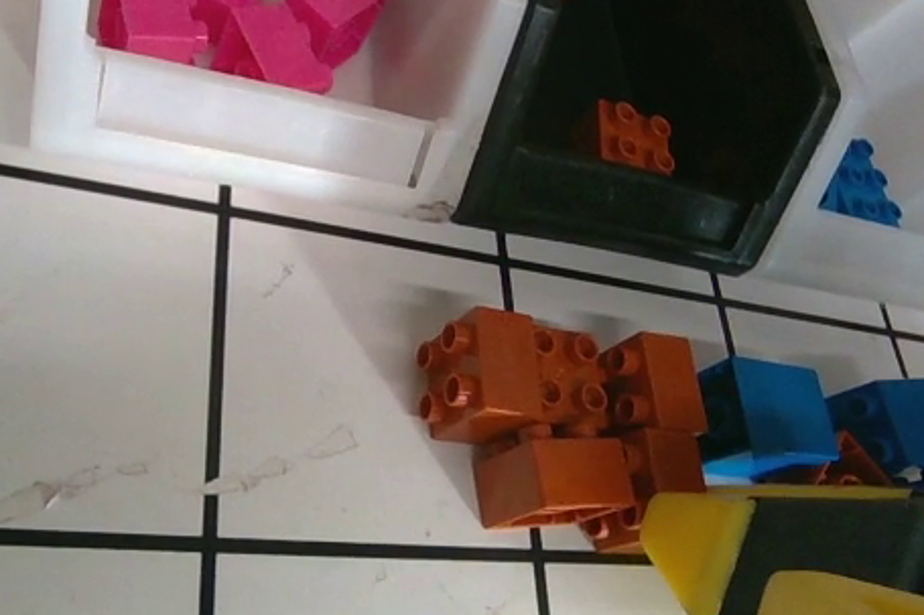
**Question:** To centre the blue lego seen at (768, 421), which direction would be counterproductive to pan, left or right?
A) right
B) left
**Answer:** B

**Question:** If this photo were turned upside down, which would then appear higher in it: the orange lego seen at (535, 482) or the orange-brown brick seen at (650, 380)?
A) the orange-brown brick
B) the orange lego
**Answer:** B

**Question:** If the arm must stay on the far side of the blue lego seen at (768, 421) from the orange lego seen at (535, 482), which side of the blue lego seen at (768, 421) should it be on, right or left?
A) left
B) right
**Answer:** B

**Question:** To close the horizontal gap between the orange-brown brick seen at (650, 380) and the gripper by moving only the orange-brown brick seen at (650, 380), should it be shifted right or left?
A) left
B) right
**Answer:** A

